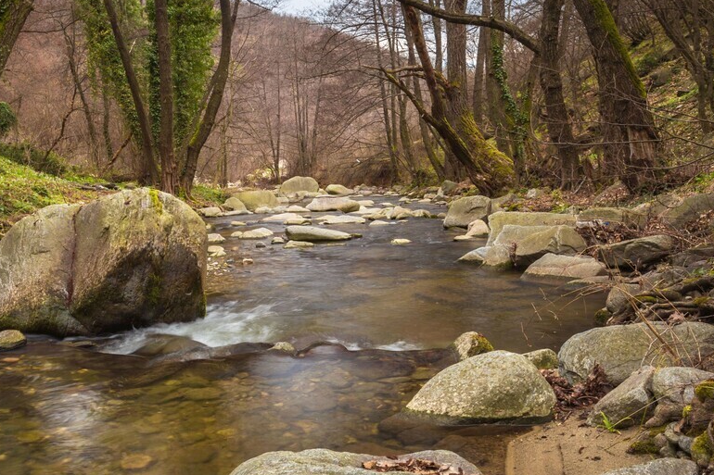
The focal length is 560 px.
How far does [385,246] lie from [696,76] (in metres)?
6.22

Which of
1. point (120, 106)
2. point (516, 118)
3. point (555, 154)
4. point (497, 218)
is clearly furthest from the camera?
point (120, 106)

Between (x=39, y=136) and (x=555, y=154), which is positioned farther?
(x=39, y=136)

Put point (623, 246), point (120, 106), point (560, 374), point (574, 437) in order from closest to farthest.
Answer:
point (574, 437)
point (560, 374)
point (623, 246)
point (120, 106)

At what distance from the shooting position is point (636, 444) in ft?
9.09

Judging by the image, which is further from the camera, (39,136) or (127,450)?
(39,136)

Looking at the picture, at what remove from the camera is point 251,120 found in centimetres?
3657

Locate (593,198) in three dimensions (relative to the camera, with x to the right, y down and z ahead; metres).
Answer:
(4.44, -0.73, 10.91)

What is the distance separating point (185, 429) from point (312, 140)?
33.6 metres

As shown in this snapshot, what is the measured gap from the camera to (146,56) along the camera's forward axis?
18010 mm

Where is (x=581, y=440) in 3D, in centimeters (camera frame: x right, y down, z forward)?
(120, 109, 308)

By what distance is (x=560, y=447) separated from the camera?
3.09 metres

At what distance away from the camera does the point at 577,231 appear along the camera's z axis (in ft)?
27.4

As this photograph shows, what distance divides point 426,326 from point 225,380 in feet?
7.63

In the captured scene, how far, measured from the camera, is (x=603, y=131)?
9.56 m

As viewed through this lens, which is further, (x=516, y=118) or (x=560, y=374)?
(x=516, y=118)

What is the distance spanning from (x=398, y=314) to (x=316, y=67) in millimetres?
11387

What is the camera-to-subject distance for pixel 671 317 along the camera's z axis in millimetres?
4052

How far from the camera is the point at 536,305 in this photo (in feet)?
21.5

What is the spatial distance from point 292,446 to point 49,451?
149cm

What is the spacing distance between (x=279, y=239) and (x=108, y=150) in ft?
45.8

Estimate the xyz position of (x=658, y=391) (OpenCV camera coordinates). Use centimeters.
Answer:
(152, 78, 294)

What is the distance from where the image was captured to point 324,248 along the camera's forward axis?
459 inches
